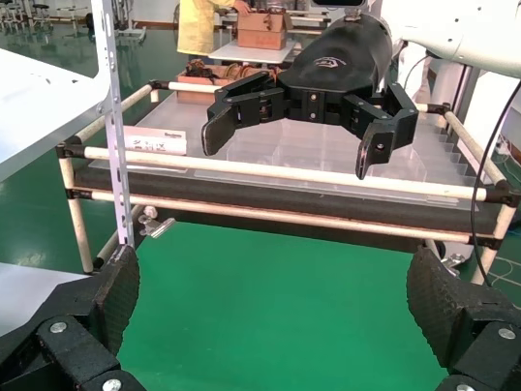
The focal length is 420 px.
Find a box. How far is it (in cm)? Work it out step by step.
Location: (264, 28)
Opposite edges: (239, 28), (286, 32)
Apparent size = sqrt((286 - 239)^2 + (32 - 28)^2) = 47 px
True size: about 38.3 cm
Depth = focal length * true size / apparent size = 420 * 38.3 / 47 = 342.3 cm
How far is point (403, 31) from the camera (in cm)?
53.4
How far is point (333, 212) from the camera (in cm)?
100.3
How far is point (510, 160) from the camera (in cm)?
324.0
